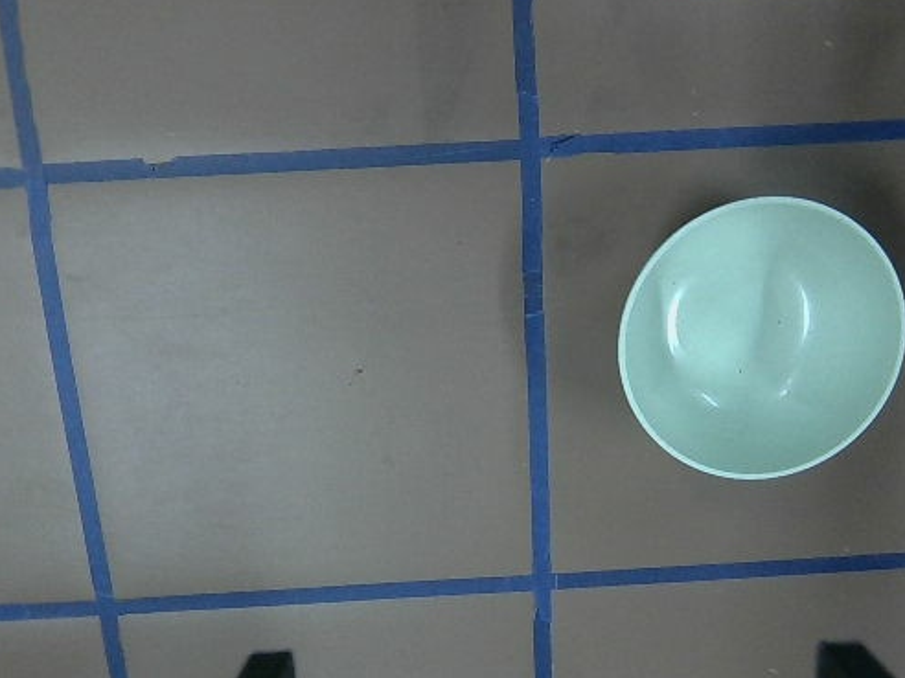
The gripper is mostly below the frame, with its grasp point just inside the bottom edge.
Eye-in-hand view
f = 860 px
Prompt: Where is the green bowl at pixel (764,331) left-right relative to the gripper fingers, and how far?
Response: 13.2 centimeters to the right

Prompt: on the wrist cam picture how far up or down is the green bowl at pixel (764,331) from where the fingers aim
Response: 4.0 centimeters up

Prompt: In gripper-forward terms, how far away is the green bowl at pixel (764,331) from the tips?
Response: 29.4 centimeters

